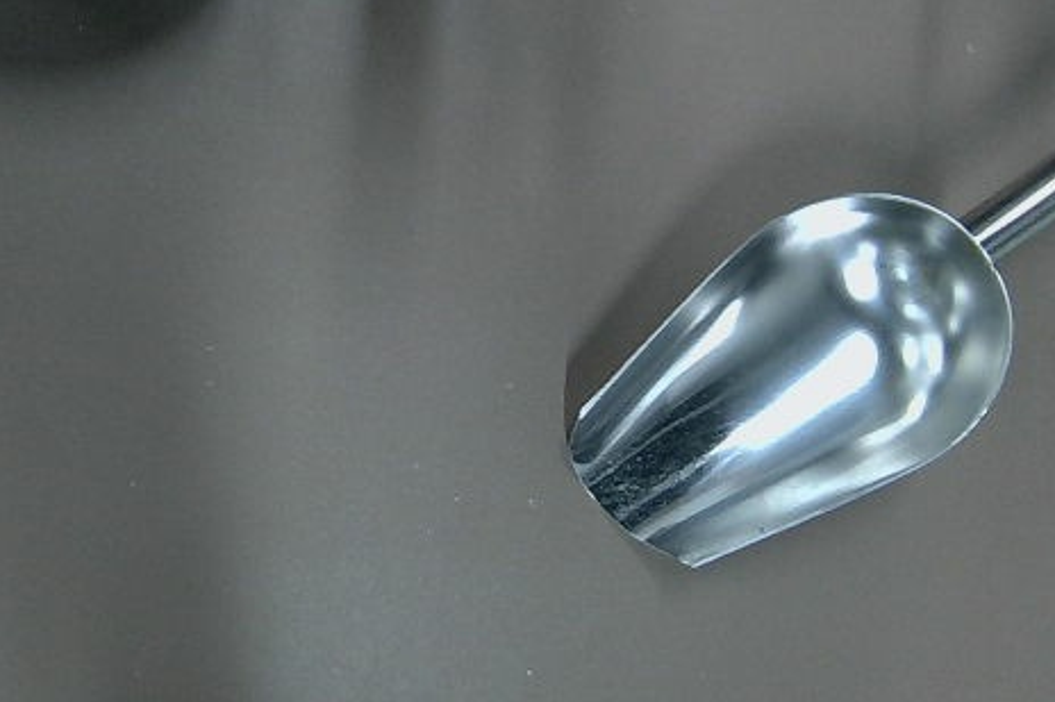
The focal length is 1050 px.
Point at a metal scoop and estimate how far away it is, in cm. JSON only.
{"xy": [840, 353], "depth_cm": 35.9}
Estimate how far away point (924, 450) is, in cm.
35.6
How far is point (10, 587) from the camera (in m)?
0.369
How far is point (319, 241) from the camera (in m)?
0.367
